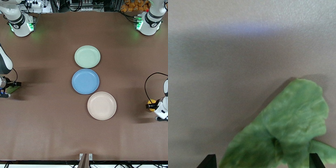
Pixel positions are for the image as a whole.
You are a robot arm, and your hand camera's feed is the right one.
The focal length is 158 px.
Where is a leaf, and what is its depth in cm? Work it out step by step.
Location: (284, 126)
Endpoints: (222, 156), (324, 120)
Apparent size = sqrt((324 - 222)^2 + (156 - 120)^2) = 108 px
Physical size: about 10.3 cm
Depth = focal length * physical size / apparent size = 158 * 10.3 / 108 = 15.1 cm
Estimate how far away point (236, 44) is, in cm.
12.8
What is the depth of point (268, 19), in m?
0.121
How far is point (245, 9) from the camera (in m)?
0.118
